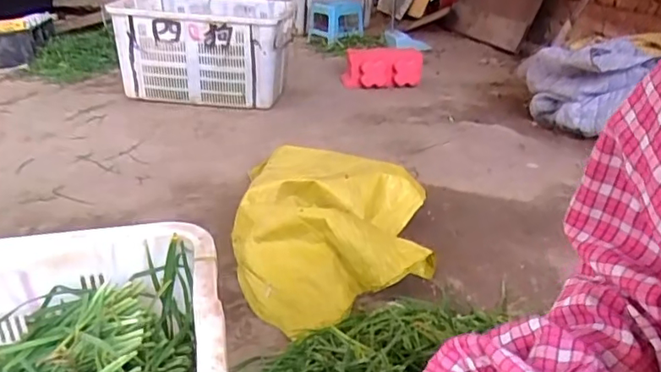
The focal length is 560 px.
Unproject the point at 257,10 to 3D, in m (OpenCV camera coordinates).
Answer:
(-0.280, -0.672, 2.159)

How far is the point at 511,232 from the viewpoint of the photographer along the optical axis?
4.804 feet

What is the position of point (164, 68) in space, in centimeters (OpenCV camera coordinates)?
(-60.0, -42.6, 203.7)

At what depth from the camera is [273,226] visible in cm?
116.5

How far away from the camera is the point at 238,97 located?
2.172m

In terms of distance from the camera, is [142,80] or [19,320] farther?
[142,80]

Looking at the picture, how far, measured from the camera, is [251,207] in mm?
1226

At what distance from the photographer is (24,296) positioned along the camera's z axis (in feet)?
2.307

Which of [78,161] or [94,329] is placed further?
[78,161]

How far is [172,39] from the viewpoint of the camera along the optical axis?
1.992 m

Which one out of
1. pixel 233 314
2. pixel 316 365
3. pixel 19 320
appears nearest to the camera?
pixel 19 320

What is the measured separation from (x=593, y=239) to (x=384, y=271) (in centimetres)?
79.3

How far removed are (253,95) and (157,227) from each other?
4.660 feet

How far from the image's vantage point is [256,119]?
2.054 m

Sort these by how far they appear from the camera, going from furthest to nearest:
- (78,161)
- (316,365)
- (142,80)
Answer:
1. (142,80)
2. (78,161)
3. (316,365)

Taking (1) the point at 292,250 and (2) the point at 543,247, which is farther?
(2) the point at 543,247

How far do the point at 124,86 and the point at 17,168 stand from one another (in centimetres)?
65.1

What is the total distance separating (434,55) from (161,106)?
57.13 inches

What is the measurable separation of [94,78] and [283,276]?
5.453 ft

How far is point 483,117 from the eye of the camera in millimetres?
2204

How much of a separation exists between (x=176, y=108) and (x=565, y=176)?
1.353 meters

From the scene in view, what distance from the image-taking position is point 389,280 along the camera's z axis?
113.4cm

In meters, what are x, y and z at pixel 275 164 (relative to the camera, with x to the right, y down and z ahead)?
(-0.137, -0.054, 1.419)
